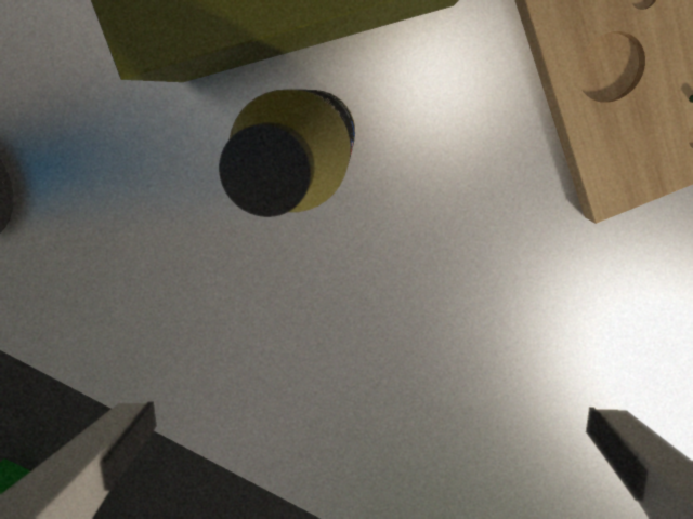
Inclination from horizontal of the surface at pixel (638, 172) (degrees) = 0
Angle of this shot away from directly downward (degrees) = 20
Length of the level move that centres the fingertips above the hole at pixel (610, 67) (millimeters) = 162
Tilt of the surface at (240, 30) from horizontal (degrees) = 0
